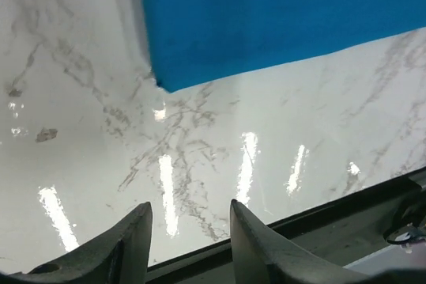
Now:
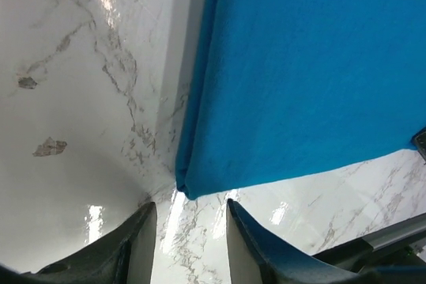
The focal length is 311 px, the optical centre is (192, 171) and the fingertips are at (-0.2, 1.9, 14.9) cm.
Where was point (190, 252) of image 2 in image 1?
[195, 203]
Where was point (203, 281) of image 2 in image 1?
[218, 228]
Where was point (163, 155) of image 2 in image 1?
[138, 126]
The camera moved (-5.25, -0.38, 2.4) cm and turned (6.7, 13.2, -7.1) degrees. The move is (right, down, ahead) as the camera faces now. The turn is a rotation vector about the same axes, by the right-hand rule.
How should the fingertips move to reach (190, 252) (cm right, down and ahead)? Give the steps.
Same point in image 1: (195, 203)
Lens distortion: small
Without the rotation = (195, 203) rotated by (-6.7, -13.2, 7.1) degrees = (115, 237)
Shift in x = 115 - 190 = -75 px
Pixels from centre = 115 - 192 = -77 px
Depth = (focal length * move right - pixels from centre * move ahead) / shift = (311 * (-5.25) - (-77) * 2.4) / (-75) = (-1632.75 - (-184.8)) / (-75) = -1447.95 / (-75) = 19.3 cm
Right of the camera = (x - centre x) * depth / focal length = (190 - 192) * 19.3 / 311 = -0.1 cm
Down from the camera = (y - centre y) * depth / focal length = (252 - 171) * 19.3 / 311 = 5.0 cm
Offset = (right, down, depth) - fingertips = (-0.1, 5.0, 19.3) - (-0.2, 1.9, 14.9) = (0.1, 3.1, 4.4) cm
If I closed now, would that point be between the fingertips? no
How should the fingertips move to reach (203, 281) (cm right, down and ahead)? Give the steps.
Same point in image 1: (218, 228)
Lens distortion: small
Without the rotation = (218, 228) rotated by (-6.7, -13.2, 7.1) degrees = (136, 266)
Shift in x = 136 - 203 = -67 px
Pixels from centre = 136 - 192 = -56 px
Depth = (focal length * move right - pixels from centre * move ahead) / shift = (311 * (-5.25) - (-56) * 2.4) / (-67) = (-1632.75 - (-134.4)) / (-67) = -1498.35 / (-67) = 22.4 cm
Right of the camera = (x - centre x) * depth / focal length = (203 - 192) * 22.4 / 311 = 0.8 cm
Down from the camera = (y - centre y) * depth / focal length = (281 - 171) * 22.4 / 311 = 7.9 cm
Offset = (right, down, depth) - fingertips = (0.8, 7.9, 22.4) - (-0.2, 1.9, 14.9) = (1.0, 6.0, 7.5) cm
If I closed now, would that point be between the fingertips? no
